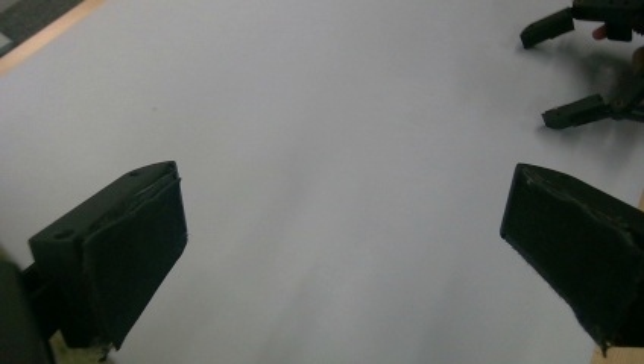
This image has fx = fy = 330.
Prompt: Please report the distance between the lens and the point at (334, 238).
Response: around 0.238 m

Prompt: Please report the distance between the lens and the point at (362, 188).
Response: around 0.253 m

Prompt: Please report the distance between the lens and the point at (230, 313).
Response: around 0.217 m

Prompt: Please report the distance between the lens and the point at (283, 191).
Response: around 0.250 m

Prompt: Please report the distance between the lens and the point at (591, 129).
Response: around 0.284 m

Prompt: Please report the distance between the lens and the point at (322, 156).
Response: around 0.262 m

